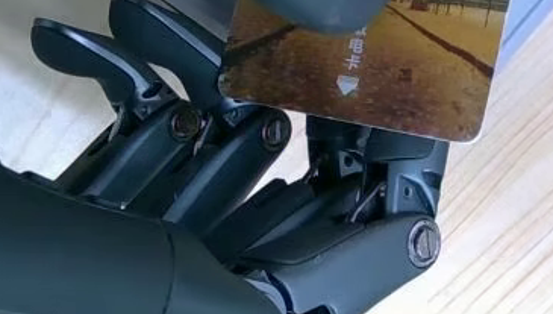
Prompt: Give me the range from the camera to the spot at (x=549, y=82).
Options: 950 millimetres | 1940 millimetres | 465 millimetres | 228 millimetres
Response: 228 millimetres

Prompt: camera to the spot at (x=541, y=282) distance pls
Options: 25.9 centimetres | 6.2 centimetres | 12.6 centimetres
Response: 25.9 centimetres

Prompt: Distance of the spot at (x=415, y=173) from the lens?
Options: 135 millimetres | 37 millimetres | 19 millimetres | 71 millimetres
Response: 135 millimetres

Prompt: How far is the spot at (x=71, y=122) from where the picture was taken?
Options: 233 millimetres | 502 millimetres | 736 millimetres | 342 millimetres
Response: 233 millimetres

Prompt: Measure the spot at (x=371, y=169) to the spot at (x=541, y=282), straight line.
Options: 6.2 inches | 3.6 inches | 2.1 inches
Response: 6.2 inches

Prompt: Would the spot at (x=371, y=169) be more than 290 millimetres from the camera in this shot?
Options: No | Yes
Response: No

